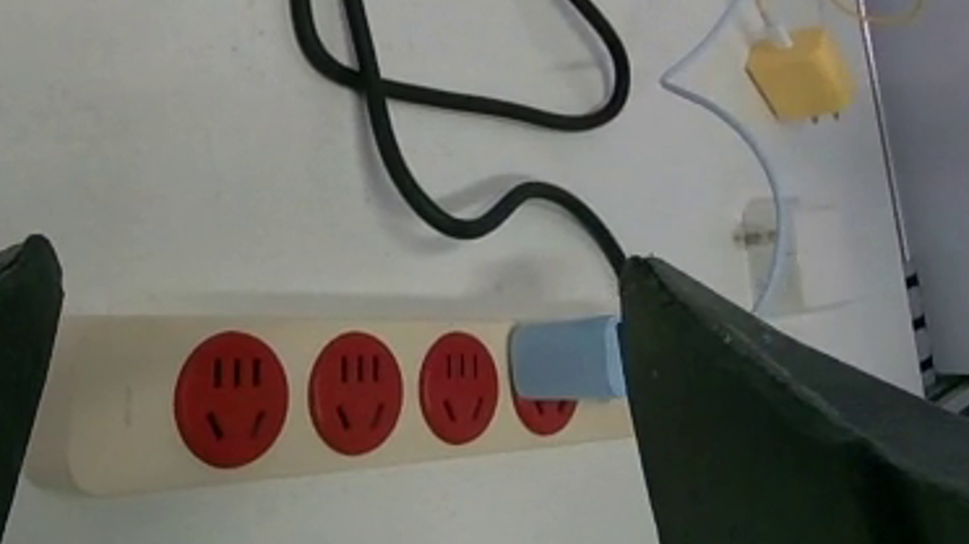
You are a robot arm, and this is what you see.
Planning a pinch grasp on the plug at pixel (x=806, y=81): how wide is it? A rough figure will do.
5 centimetres
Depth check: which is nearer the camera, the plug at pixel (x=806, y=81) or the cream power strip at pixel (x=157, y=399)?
the cream power strip
